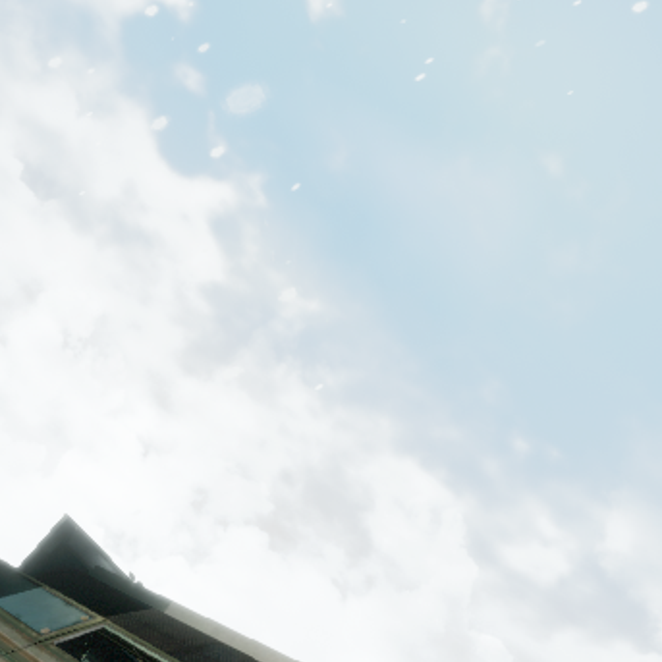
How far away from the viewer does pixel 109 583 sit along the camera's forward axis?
10.7 metres

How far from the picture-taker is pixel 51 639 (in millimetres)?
6882

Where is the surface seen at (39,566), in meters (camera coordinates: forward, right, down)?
(10.47, -4.54, 3.59)

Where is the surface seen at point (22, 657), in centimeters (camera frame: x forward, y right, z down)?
(652, -293, 305)

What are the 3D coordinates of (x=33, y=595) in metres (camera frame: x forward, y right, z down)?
(7.94, -3.49, 3.04)

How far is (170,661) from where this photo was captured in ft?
21.5

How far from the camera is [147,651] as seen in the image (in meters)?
6.76

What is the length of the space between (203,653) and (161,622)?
3.66 feet

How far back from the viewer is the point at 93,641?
35.2ft

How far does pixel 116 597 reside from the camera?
32.3 feet

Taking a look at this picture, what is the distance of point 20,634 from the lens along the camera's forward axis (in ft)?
22.9

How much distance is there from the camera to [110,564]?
11.4 meters

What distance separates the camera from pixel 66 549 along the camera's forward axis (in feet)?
35.3

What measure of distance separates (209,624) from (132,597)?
1.45 metres
